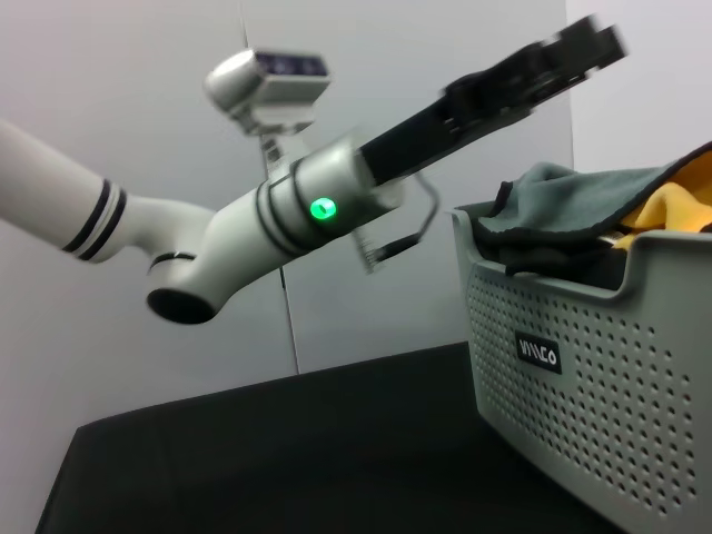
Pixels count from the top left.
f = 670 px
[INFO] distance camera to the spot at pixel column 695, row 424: 13 inches
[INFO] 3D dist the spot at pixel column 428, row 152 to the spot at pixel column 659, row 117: 17 inches
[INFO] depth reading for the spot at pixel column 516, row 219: 21 inches
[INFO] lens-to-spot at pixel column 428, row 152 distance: 15 inches
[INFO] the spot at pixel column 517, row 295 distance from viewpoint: 19 inches
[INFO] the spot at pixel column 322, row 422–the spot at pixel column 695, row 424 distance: 15 inches
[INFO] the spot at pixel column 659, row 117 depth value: 28 inches
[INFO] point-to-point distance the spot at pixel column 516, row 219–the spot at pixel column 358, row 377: 12 inches
